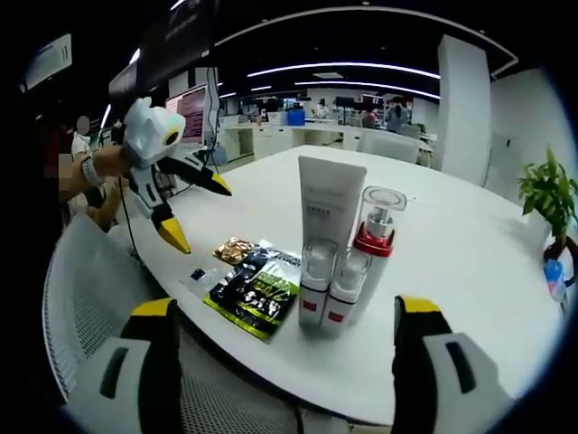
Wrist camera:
Pixel (437, 298) lies at roughly 0.208m from the camera.
The camera is separated from pixel (293, 250) by 0.334m.
Pixel (351, 202) appears at a camera distance of 0.148m.
Pixel (276, 232) is at a depth of 0.384m.
Pixel (249, 184) is at a depth of 0.618m.
Seen from the camera, pixel (332, 93) lies at a depth of 4.637m.
